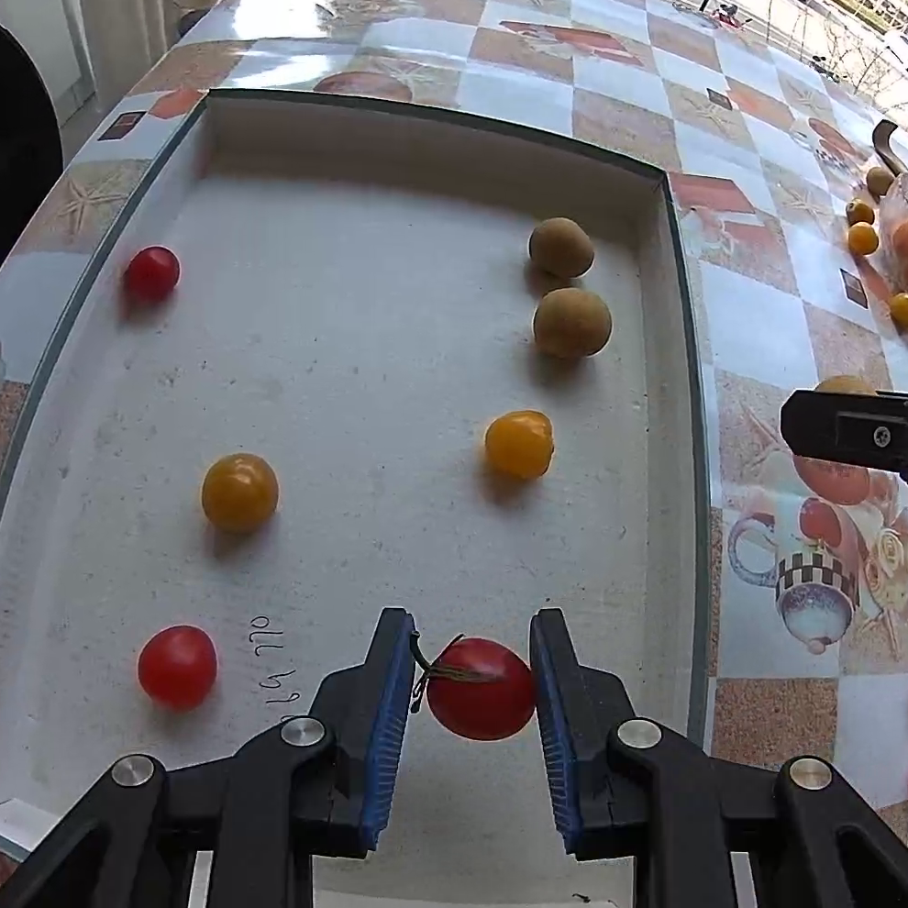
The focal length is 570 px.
Depth comparison between the white tray and the red cherry tomato at (179,658): which is farther?
A) the white tray B) the red cherry tomato

A

How far is it from the yellow tomato at (520,438) over to the white tray at (341,331)?
A) 9.5in B) 3.0in C) 6.4in D) 4.4in

B

How wide does the yellow tomato at (520,438) measure?
A) 0.8in B) 0.4in

A

